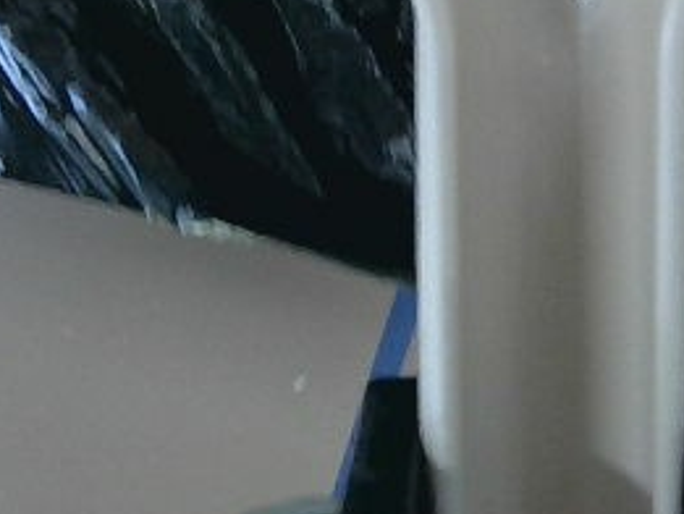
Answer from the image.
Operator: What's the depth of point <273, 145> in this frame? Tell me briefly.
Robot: 32.5 cm, roughly.
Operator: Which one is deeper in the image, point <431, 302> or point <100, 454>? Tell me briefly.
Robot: Point <100, 454> lies farther out.
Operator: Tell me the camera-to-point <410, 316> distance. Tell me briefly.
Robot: Approximately 41.2 cm.
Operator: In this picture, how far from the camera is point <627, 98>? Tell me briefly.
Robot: The camera is 14.3 cm from point <627, 98>.
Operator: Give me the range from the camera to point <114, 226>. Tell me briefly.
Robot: Roughly 41.8 cm.
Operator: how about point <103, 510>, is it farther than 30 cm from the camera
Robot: Yep.
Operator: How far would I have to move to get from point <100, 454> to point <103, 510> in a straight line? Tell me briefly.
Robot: My estimate is 2.0 cm.
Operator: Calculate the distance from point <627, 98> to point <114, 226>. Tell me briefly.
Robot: 29.6 cm or so.
